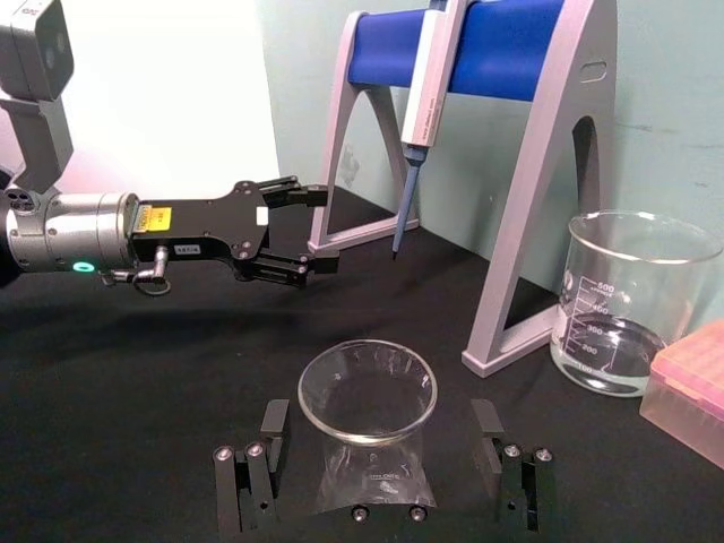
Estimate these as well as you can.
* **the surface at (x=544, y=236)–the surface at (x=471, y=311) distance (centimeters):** 11
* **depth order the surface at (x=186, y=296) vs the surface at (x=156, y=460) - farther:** surface at (x=186, y=296)
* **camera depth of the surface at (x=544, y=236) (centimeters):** 46
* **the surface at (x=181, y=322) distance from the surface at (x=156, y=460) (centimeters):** 17
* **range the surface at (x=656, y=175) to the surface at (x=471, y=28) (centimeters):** 19
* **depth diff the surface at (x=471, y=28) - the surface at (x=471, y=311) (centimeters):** -9
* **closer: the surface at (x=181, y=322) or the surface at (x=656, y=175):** surface at (x=656, y=175)
